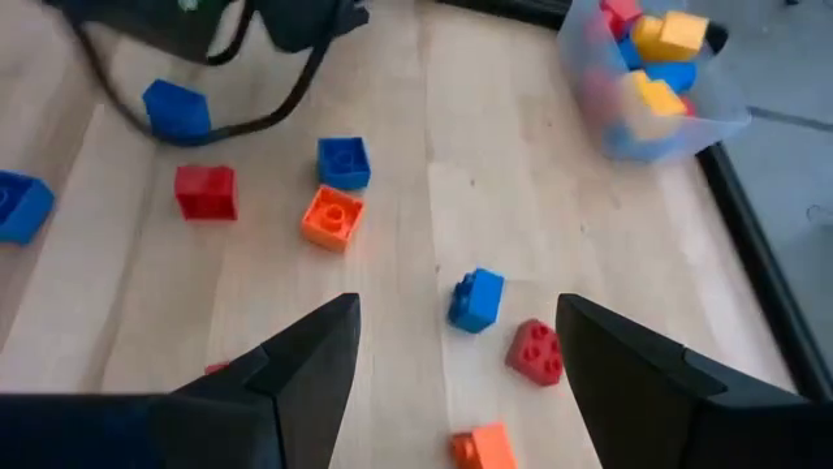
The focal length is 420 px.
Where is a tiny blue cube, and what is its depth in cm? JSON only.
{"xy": [27, 197], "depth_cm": 22.6}
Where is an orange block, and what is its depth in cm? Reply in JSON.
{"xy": [333, 213], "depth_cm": 27.6}
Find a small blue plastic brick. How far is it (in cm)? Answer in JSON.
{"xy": [475, 301], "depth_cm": 26.0}
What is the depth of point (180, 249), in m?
0.26
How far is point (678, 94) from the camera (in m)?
0.40
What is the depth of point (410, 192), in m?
0.32
